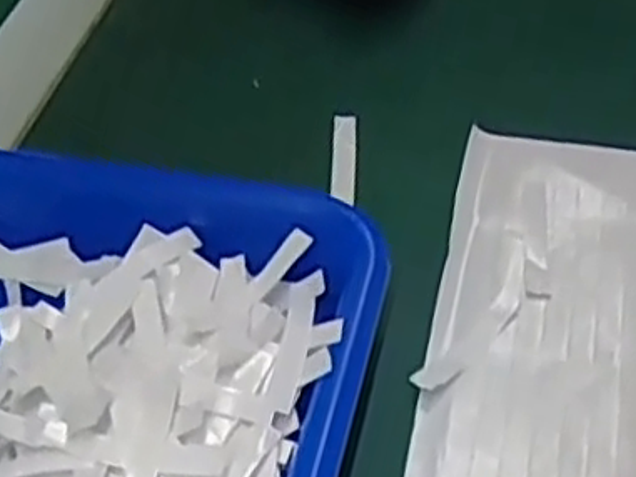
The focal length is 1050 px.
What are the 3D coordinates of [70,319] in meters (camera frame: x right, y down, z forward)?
(-0.074, 0.024, 0.315)

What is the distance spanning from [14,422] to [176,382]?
44 millimetres

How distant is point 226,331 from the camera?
30.9 cm

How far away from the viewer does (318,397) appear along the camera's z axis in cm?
28.7

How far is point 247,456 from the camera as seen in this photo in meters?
0.277

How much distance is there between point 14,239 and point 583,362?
0.192 metres

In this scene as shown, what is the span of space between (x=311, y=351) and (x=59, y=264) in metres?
0.103

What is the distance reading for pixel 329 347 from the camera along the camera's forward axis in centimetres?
29.1

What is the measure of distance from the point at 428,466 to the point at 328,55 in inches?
8.40

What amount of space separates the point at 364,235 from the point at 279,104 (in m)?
0.161

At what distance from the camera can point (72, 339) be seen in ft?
1.003

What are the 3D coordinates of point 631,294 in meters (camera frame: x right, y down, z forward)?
(0.102, 0.018, 0.340)

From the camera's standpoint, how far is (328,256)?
1.063 ft

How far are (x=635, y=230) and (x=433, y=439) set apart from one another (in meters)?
0.109

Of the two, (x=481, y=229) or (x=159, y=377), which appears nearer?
(x=159, y=377)

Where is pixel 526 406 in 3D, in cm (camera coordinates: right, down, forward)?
(6.2, 5.0, 31.1)

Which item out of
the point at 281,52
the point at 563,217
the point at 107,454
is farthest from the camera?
the point at 281,52

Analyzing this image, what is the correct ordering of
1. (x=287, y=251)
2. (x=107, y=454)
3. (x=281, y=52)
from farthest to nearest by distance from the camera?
(x=281, y=52)
(x=287, y=251)
(x=107, y=454)

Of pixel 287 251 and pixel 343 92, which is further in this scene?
pixel 343 92

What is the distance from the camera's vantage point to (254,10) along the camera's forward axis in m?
0.453

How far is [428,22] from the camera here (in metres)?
0.460

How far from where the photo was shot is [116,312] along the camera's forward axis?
12.22 inches

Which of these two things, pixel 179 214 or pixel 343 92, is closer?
pixel 179 214
